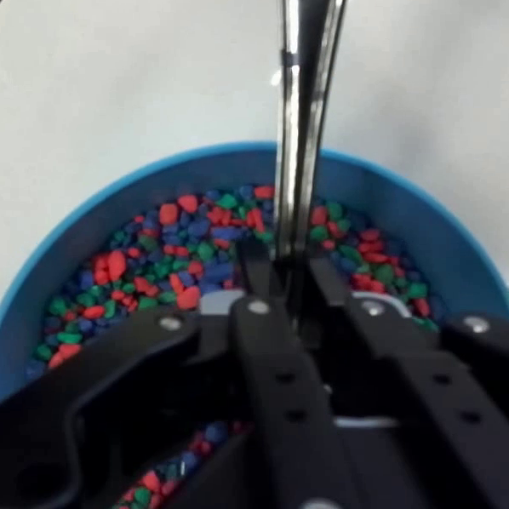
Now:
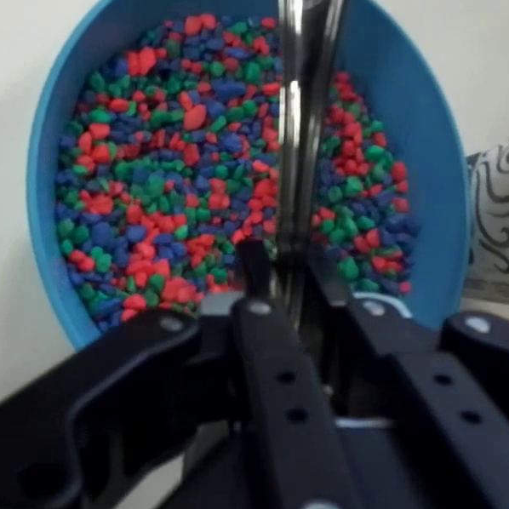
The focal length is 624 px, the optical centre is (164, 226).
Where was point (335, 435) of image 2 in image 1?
on the gripper
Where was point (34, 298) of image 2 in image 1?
hidden
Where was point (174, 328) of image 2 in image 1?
on the gripper
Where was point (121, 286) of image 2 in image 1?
hidden
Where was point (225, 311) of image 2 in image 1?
on the gripper
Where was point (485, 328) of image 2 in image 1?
on the gripper
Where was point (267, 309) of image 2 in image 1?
on the gripper
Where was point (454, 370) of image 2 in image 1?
on the gripper
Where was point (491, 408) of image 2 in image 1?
on the gripper
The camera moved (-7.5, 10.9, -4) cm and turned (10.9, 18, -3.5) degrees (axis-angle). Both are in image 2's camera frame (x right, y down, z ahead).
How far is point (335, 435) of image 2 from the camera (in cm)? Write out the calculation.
In image 1: it moves with the camera, so can't triangulate
Estimated depth ≈ 8.4 cm
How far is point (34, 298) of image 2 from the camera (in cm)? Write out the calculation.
In image 1: hidden, so can't triangulate
Estimated depth ≈ 24.6 cm
